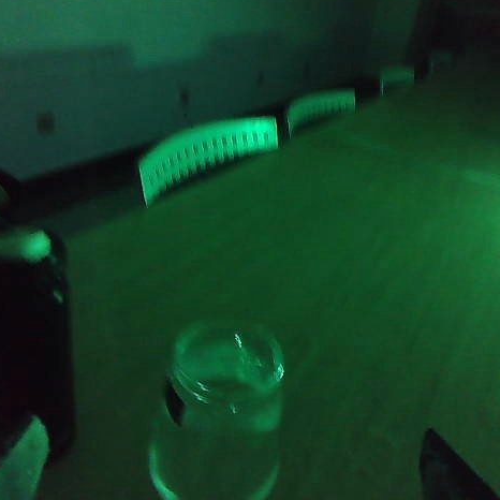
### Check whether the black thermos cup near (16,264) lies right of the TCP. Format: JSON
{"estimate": false}

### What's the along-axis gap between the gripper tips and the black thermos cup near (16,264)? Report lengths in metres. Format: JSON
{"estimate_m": 0.211}

